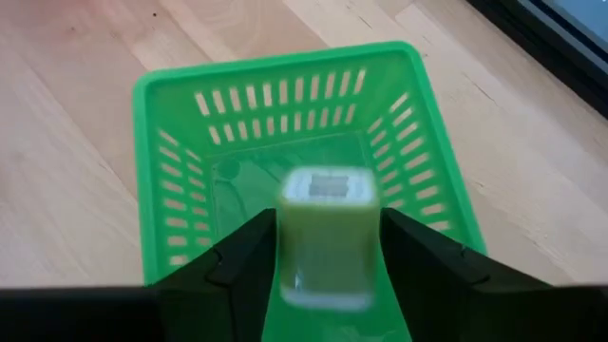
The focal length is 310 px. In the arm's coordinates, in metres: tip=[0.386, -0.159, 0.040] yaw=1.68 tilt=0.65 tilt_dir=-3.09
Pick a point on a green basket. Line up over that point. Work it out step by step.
Green basket: pixel (241, 120)
Going straight down, the gripper lands at: (332, 221)
Gap right in the image ≈ -0.039 m
Gap up in the image ≈ 0.051 m
Image right, in the arm's axes = (cos(yaw), sin(yaw)) = (cos(1.68), sin(1.68)) = (-0.109, 0.994)
Image up, in the arm's axes = (-sin(yaw), cos(yaw)) = (-0.994, -0.109)
Move = gap right × image right + gap up × image up = -0.039 × (-0.109, 0.994) + 0.051 × (-0.994, -0.109) = (-0.046, -0.044) m
Goal = tip + move = (0.386, -0.159) + (-0.046, -0.044) = (0.340, -0.203) m
Length of the move = √((-0.046)² + (-0.044)²) = 0.064 m
Lined up to begin with (within 0.02 m)? 0.064 ≥ 0.02, so no
